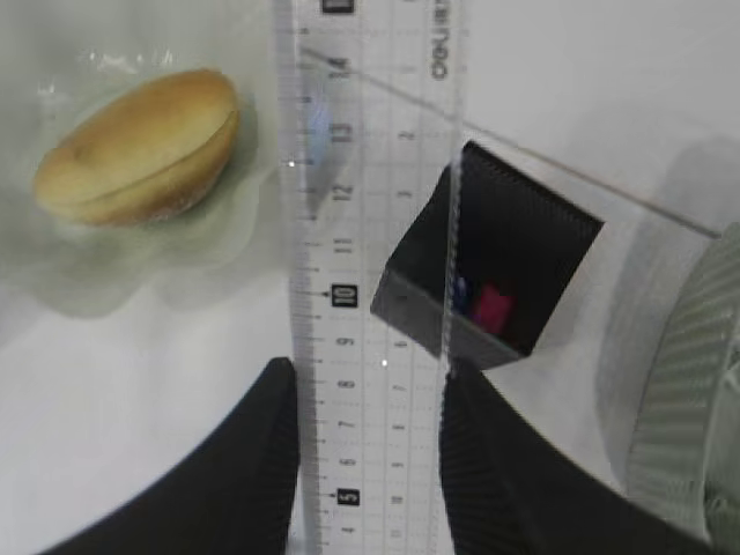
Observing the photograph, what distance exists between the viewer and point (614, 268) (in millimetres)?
365

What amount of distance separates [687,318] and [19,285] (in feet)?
1.17

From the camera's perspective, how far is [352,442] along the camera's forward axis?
0.12 metres

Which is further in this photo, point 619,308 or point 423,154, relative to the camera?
point 619,308

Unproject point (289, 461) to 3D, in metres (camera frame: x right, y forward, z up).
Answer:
(-0.015, 0.102, -0.037)

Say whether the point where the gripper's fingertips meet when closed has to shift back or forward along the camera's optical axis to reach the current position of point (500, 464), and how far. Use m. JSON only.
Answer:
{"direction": "back", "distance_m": 0.043}

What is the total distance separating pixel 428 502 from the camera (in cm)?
12.7

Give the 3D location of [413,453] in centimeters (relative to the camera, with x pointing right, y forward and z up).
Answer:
(0.9, 12.1, -4.2)

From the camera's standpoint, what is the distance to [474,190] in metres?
0.30

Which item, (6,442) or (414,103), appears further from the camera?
(6,442)

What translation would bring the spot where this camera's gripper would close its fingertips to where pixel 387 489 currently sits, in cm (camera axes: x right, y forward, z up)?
(0.5, 0.3, -2.6)

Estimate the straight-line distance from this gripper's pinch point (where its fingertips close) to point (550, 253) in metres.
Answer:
0.19

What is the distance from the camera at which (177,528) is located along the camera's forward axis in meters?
0.06

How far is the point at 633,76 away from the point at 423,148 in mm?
370

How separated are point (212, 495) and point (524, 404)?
0.963 ft

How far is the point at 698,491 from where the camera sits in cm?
24.4

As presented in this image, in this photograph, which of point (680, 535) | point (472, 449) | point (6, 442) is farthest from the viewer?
point (6, 442)

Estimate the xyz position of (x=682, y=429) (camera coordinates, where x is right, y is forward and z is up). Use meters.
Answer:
(0.147, 0.271, -0.082)

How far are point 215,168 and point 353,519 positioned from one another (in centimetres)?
24.4

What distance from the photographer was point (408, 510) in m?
0.13

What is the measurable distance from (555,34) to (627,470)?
11.52 inches

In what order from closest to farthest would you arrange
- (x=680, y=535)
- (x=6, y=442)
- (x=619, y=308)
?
(x=680, y=535)
(x=6, y=442)
(x=619, y=308)

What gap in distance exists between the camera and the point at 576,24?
0.41m

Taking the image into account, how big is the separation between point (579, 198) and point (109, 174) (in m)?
0.28

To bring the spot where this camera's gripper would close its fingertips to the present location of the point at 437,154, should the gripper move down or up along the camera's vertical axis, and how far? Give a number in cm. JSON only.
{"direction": "up", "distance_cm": 4.3}

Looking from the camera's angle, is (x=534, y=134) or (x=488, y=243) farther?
(x=534, y=134)

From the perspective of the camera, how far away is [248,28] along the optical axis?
34.0cm
